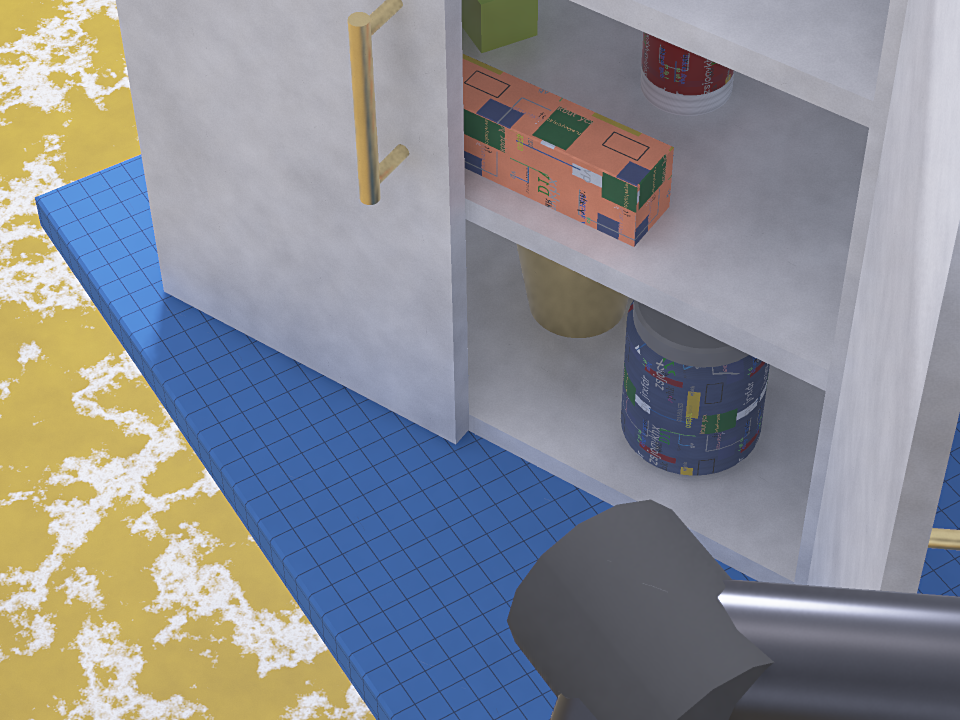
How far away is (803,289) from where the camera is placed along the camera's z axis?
115.3 centimetres

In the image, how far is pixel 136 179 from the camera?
4.882 ft

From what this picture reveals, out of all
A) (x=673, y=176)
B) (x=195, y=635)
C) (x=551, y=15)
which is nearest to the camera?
(x=673, y=176)

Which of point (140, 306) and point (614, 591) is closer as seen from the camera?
point (614, 591)

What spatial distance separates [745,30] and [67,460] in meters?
1.341

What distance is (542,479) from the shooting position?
51.96 inches

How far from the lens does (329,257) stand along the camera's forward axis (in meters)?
1.283

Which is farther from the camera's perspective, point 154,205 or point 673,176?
point 154,205

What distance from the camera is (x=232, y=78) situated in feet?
4.017

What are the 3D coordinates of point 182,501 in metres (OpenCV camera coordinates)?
(-0.288, 0.137, 2.187)

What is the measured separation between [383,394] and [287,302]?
0.259 feet

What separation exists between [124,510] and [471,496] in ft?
3.067

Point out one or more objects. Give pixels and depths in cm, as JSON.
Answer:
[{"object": "jar", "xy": [688, 395], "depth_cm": 124.1}]

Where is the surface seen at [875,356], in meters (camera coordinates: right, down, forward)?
(0.167, -0.001, 0.954)

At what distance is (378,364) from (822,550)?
0.306m

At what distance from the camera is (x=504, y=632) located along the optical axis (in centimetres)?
124.9

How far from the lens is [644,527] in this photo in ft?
2.322

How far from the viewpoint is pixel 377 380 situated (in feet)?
4.391
